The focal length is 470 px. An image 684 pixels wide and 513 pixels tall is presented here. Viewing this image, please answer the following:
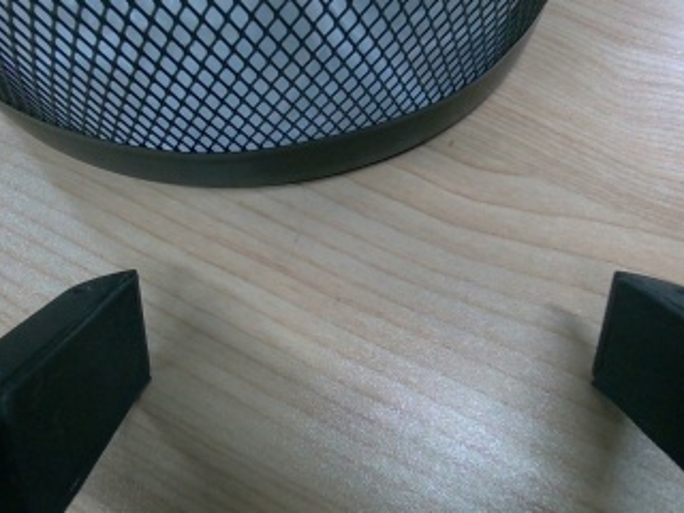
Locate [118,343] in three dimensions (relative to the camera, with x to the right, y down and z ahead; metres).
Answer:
(-0.033, 0.013, 0.068)

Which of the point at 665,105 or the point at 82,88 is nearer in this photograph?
the point at 82,88

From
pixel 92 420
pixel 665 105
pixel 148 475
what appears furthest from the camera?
pixel 665 105

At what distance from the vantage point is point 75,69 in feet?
0.269

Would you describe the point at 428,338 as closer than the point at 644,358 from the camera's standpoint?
No

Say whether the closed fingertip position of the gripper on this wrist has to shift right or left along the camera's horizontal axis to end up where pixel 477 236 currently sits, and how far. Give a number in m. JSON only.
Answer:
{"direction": "right", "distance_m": 0.026}

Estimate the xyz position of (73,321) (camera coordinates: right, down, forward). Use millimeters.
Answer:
(-35, 9, 60)

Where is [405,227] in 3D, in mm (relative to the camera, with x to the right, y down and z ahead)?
(15, -7, 109)

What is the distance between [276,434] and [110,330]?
3.9cm

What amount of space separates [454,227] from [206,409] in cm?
6.7

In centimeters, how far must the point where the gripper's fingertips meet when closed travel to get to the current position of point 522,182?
4.6

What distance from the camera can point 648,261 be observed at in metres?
0.106

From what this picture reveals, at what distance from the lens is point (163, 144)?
10.0 cm

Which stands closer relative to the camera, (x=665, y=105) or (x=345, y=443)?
(x=345, y=443)

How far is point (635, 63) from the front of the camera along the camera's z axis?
133 mm

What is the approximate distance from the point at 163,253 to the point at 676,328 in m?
0.097

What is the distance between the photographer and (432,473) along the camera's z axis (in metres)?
0.086

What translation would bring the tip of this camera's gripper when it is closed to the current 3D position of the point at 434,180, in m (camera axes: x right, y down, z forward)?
(0.017, -0.025, 0.002)

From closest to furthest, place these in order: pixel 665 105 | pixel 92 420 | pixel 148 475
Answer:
1. pixel 92 420
2. pixel 148 475
3. pixel 665 105

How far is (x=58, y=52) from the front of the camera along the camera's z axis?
0.259 ft

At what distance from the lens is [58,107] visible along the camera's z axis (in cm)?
9.5

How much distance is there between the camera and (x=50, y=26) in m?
0.074

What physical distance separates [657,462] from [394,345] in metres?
0.053

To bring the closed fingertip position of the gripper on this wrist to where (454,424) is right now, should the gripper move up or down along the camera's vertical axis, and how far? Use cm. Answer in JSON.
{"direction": "down", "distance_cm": 2.6}

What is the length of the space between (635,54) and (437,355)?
10.9cm

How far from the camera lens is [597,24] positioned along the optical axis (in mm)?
140

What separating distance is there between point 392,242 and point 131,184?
0.214ft
